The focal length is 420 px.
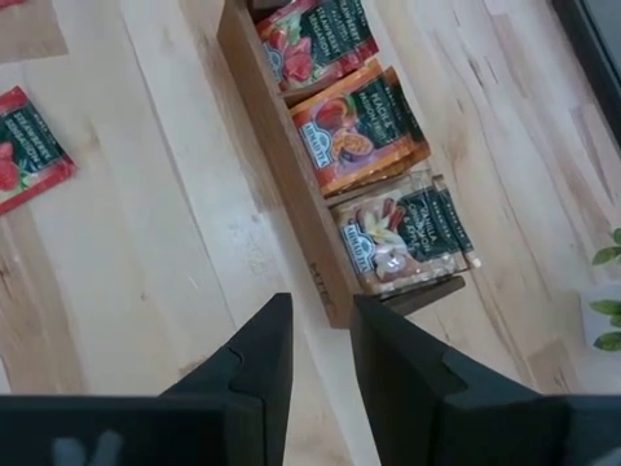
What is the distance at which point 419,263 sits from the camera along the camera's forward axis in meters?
0.269

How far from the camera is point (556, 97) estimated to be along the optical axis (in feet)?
1.461

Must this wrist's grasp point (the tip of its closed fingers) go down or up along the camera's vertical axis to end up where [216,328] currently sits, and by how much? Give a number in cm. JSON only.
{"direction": "down", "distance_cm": 4.4}

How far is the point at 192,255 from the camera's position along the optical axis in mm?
279

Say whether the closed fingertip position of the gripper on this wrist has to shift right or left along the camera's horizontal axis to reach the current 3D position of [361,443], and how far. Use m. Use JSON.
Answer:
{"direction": "right", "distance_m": 0.032}

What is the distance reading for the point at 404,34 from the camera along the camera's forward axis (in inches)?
15.35

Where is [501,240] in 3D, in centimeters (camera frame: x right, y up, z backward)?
(16.7, -0.6, -38.0)

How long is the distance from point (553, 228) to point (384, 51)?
0.226 metres

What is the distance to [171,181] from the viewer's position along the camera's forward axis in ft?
0.931

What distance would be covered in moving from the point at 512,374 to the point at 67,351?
0.334 m

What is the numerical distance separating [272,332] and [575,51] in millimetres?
531

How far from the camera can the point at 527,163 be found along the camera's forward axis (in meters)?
0.411

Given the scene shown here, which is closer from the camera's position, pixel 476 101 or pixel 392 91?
pixel 392 91

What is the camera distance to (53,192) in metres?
0.255

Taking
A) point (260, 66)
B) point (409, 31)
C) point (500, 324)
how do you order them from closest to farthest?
1. point (260, 66)
2. point (500, 324)
3. point (409, 31)

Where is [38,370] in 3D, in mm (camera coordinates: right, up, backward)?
(-158, -80, -232)

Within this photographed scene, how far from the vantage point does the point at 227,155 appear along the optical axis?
0.993 feet

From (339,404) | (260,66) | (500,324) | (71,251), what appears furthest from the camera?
(500,324)

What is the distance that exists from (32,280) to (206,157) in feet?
0.446

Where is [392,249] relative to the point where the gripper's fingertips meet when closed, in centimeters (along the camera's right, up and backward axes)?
(4.8, 0.9, -16.2)

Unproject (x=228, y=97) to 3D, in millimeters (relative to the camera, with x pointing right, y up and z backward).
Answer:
(-62, 101, -313)

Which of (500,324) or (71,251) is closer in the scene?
(71,251)

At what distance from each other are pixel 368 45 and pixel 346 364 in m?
0.223

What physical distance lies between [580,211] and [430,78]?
7.75 inches

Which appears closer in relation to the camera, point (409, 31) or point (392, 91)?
point (392, 91)

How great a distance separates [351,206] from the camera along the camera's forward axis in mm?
279

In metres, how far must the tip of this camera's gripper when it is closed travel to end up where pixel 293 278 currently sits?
0.194
